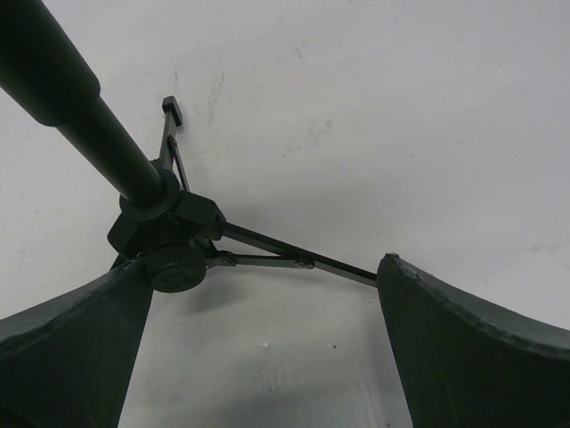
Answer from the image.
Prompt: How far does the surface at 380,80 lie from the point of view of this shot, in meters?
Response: 0.243 m

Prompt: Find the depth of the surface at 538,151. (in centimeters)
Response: 20.5 cm

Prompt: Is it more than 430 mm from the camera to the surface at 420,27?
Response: No

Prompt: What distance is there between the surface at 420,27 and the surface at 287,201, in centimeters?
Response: 15.6 cm

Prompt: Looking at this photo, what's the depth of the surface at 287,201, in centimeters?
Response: 21.2 cm

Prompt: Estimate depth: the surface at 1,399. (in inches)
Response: 2.5 in

